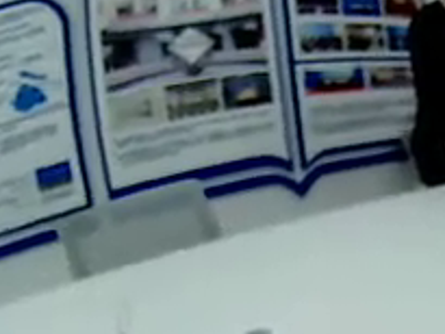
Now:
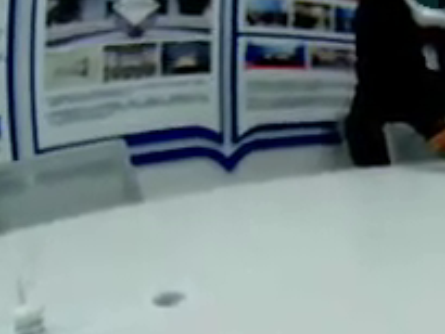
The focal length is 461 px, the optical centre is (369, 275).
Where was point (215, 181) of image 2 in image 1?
[290, 209]
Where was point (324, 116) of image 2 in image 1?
[389, 134]
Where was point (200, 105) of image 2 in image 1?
[267, 134]
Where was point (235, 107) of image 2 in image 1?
[301, 133]
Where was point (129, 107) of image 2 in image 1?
[196, 142]
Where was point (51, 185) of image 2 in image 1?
[128, 224]
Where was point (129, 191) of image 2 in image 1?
[207, 227]
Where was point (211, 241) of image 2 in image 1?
[292, 276]
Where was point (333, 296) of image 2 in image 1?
[408, 324]
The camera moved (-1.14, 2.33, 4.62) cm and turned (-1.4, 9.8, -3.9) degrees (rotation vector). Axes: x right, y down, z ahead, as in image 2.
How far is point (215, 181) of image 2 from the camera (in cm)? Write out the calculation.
In image 1: (290, 209)
Lens distortion: too large to triangulate
Depth by eye ~ 227.1 cm
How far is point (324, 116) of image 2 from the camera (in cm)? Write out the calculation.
In image 1: (389, 134)
Lens distortion: too large to triangulate
Depth by eye ~ 257.3 cm
